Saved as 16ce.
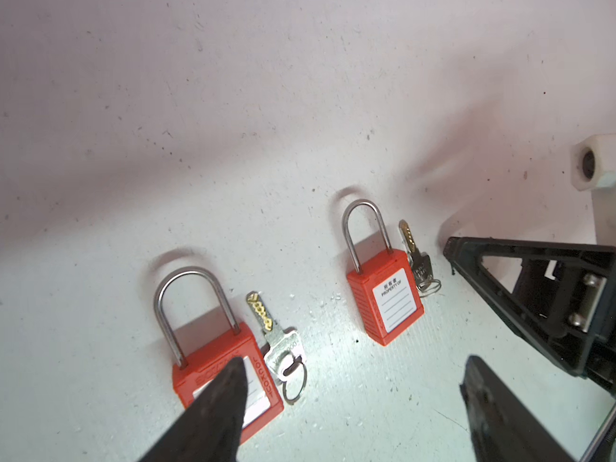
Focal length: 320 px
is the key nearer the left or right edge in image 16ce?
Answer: right
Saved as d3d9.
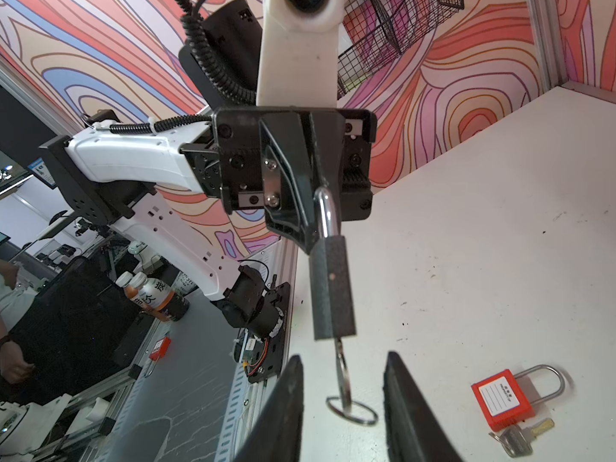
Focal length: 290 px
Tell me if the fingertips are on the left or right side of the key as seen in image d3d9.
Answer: left
